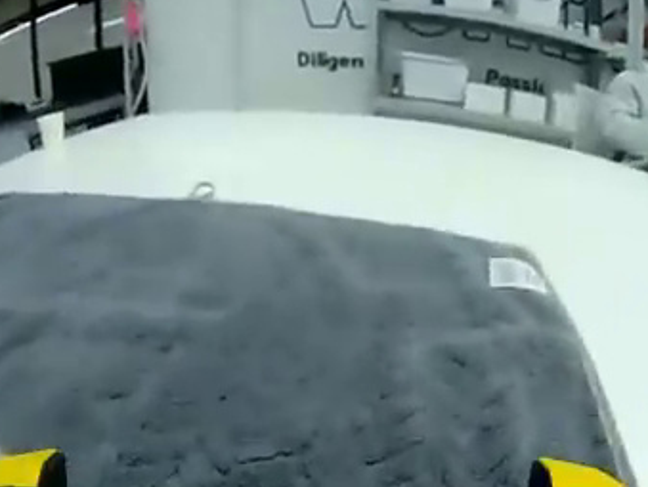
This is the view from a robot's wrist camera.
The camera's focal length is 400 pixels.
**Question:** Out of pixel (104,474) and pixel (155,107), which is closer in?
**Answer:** pixel (104,474)

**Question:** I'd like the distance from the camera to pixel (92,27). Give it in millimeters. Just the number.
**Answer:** 3127

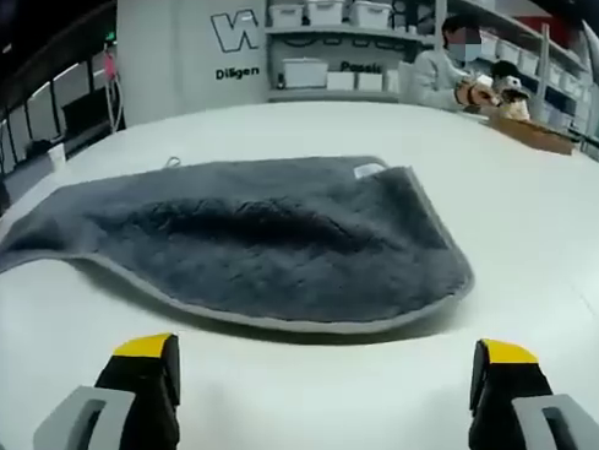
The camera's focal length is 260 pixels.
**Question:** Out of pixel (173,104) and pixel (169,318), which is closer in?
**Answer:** pixel (169,318)

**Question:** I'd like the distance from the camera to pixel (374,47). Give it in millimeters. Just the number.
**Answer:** 2162

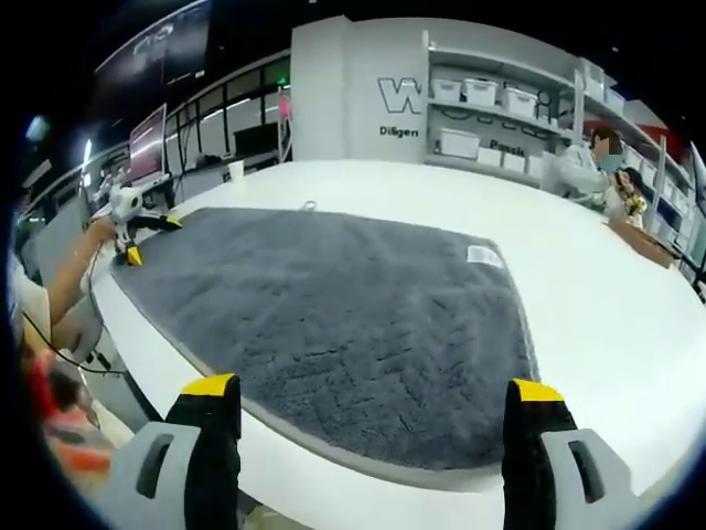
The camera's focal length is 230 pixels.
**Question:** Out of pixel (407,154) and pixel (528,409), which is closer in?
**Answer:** pixel (528,409)

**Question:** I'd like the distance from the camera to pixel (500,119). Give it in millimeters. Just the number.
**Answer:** 1853

